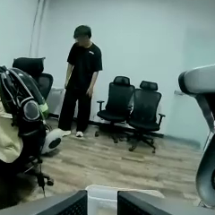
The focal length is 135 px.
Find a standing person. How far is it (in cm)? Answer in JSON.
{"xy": [84, 79], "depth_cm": 196.6}
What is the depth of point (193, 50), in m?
2.170
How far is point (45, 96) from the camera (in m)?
1.091
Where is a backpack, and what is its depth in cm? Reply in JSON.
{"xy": [26, 103], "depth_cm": 74.4}
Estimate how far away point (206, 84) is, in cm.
10.4
